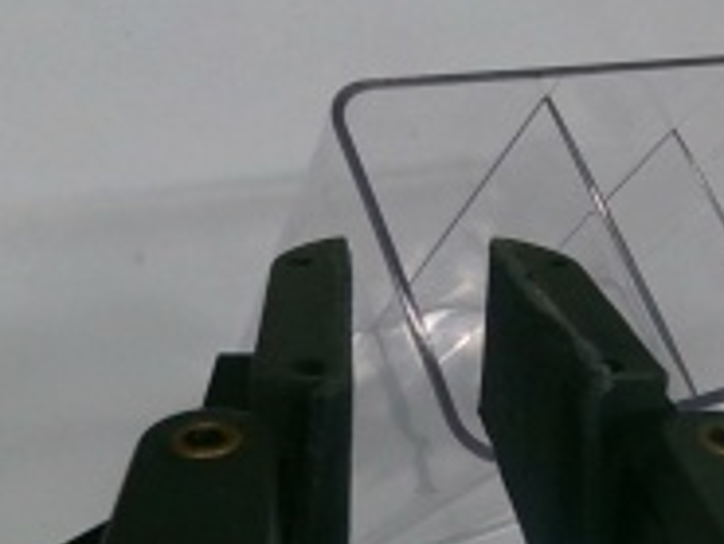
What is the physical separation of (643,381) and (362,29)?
0.22 m

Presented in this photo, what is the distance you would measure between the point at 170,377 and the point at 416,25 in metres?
0.15

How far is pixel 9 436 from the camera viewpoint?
7.40 inches

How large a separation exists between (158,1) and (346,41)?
0.06 metres

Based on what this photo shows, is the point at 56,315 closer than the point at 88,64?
Yes

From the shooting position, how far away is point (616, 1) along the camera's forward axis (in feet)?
1.06

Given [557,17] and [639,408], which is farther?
[557,17]

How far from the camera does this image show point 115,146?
23.2 cm

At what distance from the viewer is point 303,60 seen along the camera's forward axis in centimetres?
26.7

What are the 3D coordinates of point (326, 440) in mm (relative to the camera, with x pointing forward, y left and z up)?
(79, 3, -16)

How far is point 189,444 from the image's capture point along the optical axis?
7.4 cm

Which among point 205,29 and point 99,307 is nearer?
point 99,307

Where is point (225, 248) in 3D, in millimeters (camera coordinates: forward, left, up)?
(227, 37, 6)

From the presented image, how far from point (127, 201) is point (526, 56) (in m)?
0.15

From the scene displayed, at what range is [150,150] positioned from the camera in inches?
9.26

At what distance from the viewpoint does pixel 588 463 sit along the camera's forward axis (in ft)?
0.26

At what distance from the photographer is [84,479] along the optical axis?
18.8 centimetres

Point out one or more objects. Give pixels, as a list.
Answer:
- clear plastic organiser (706, 209)
